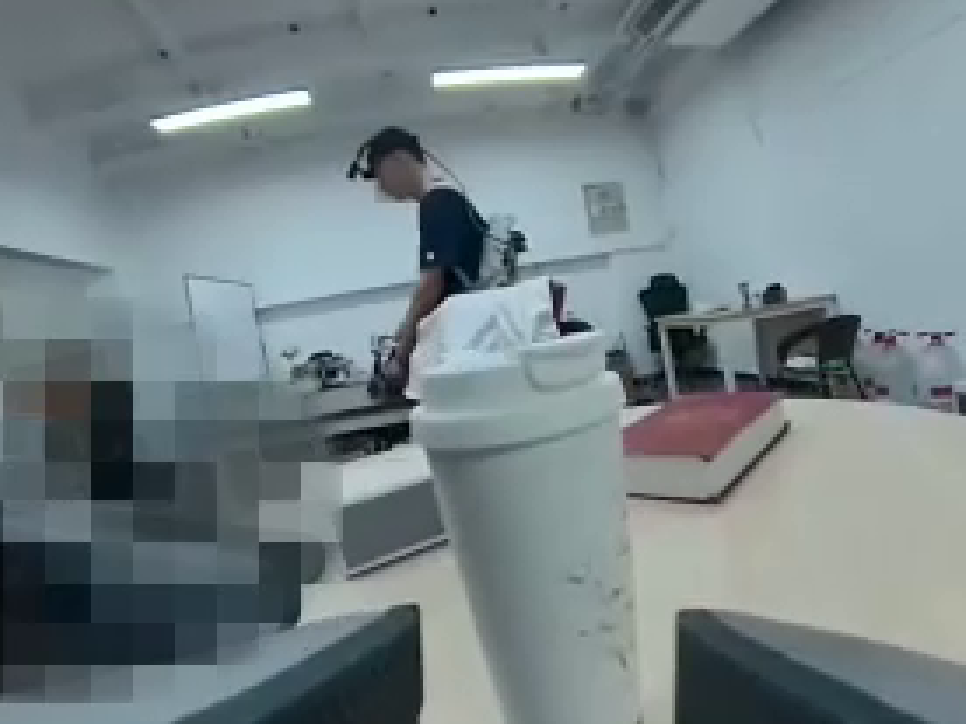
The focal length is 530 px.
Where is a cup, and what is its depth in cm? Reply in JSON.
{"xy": [533, 543], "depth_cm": 19.6}
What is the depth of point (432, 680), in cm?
29.8
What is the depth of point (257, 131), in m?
4.500
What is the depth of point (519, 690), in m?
0.208
